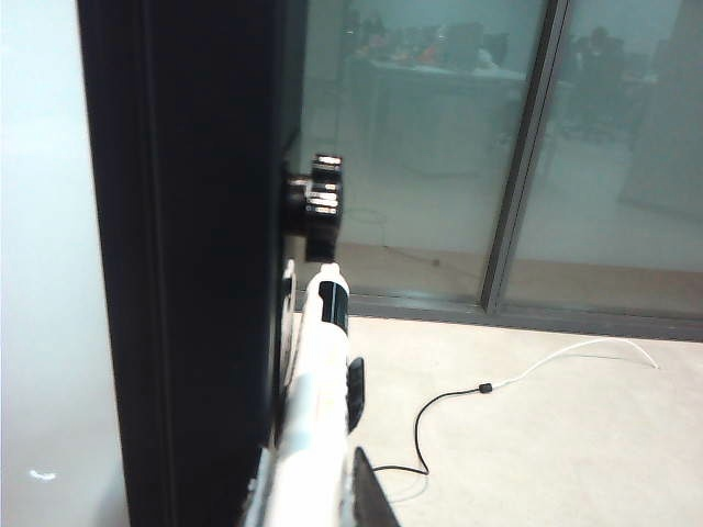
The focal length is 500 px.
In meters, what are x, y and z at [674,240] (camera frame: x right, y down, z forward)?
(1.092, -0.072, 1.729)

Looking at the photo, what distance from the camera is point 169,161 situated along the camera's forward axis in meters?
0.083

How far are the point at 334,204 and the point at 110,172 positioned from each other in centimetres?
4.0

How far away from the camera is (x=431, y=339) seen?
67.56 inches

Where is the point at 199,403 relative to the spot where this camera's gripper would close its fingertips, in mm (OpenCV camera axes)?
(-24, -8, 7)

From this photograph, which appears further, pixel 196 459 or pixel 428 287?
pixel 428 287

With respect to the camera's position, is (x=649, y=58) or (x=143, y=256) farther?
(x=649, y=58)

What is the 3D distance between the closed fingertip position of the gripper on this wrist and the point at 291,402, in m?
0.022

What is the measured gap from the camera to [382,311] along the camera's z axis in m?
1.783

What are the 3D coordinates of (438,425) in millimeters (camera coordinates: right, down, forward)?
(220, 445, 1361)

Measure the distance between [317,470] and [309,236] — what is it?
0.045 m

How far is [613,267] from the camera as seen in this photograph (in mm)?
1768

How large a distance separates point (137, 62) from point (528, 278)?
181.7 cm

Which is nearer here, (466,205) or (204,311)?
(204,311)

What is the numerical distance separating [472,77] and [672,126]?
2.135 feet

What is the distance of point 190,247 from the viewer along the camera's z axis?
89 millimetres

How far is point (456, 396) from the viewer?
58.08 inches

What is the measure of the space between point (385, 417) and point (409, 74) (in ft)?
3.238

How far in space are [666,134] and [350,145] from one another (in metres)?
0.982

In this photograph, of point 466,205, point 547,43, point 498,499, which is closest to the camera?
point 498,499

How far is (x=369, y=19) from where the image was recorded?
4.609 feet

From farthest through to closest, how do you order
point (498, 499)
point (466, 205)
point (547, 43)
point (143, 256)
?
point (466, 205) → point (547, 43) → point (498, 499) → point (143, 256)

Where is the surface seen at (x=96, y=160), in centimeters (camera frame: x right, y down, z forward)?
(-4.6, -1.8, 8.8)

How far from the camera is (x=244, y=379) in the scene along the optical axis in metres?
0.101

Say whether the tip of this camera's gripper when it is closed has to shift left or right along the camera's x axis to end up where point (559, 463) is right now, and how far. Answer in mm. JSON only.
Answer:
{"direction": "right", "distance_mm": 521}

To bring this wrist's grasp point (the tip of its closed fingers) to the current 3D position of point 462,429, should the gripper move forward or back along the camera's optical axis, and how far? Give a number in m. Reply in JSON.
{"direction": "forward", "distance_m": 1.261}

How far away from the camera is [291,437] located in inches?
4.08
